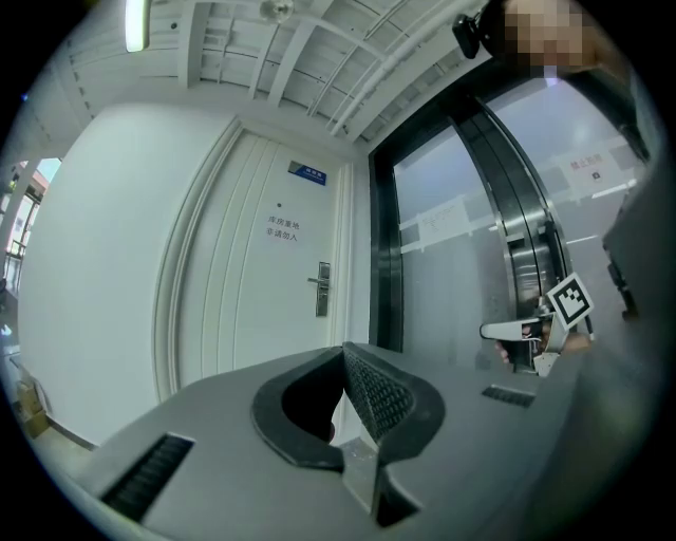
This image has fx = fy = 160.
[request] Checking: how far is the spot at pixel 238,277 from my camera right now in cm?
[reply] approximately 71.0cm
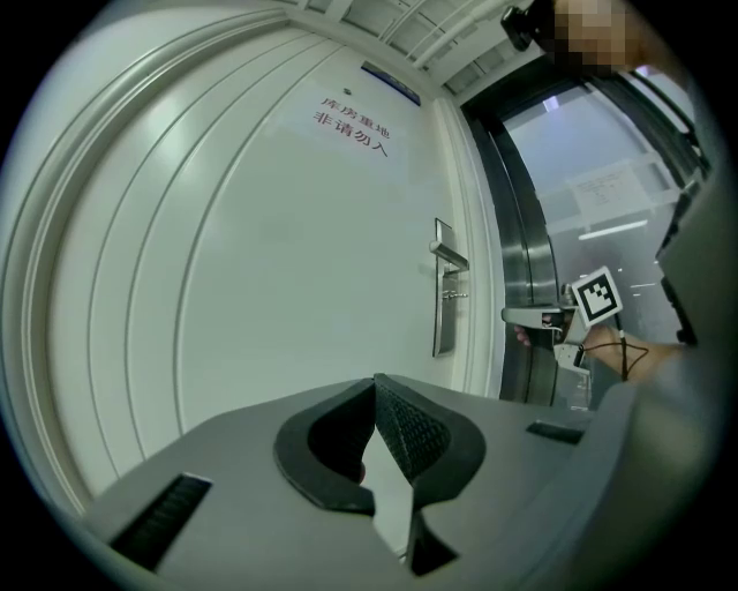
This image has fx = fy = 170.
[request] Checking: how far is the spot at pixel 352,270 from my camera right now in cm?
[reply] approximately 27.1cm
